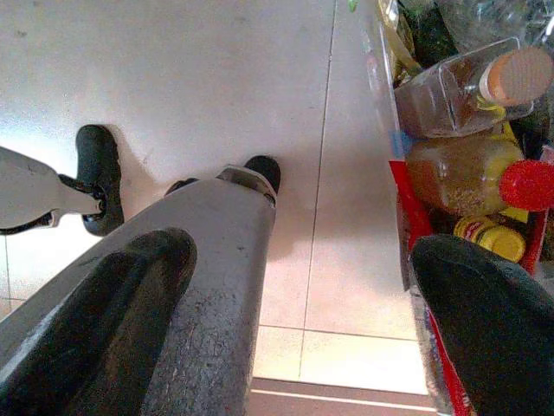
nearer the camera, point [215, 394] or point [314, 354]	point [215, 394]
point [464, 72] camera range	269 millimetres
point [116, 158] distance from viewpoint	623 millimetres
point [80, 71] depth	599 millimetres
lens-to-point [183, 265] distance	97 millimetres
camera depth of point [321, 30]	563 millimetres
